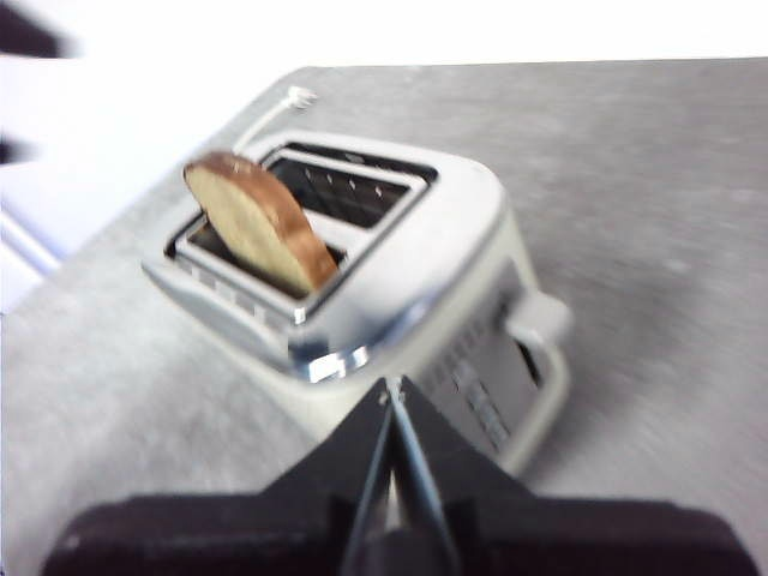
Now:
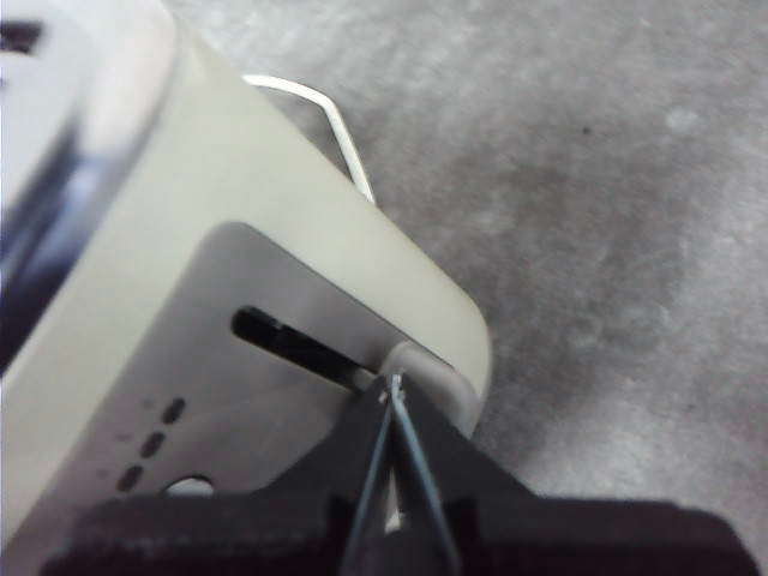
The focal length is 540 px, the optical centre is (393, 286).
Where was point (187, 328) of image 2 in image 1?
[494, 295]
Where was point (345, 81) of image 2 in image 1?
hidden
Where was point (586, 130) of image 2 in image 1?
[617, 262]
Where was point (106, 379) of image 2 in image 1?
[471, 305]
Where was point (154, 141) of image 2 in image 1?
[503, 224]
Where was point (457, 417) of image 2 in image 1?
[554, 391]
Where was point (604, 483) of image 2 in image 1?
[625, 447]
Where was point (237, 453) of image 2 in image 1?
[486, 359]
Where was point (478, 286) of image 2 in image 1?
hidden
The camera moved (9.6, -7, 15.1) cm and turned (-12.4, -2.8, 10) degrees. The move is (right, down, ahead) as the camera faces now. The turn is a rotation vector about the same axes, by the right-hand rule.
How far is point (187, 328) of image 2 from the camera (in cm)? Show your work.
Same point in image 1: (494, 295)
Lens distortion: small
With the camera's turn undone = (494, 295) rotated by (12.4, 2.8, -10) degrees = (514, 156)
Disparity in x = 514 - 187 = 327 px
Pixels from centre = 514 - 393 = 121 px
Depth = (focal length * move right - pixels from centre * move ahead) / disparity = (540 * 9.6 - 121 * 15.1) / 327 = (5184 - 1827.1) / 327 = 3356.9 / 327 = 10.3 cm
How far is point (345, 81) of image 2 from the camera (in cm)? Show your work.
Same point in image 1: hidden, so can't triangulate
Depth by eye: about 38.3 cm
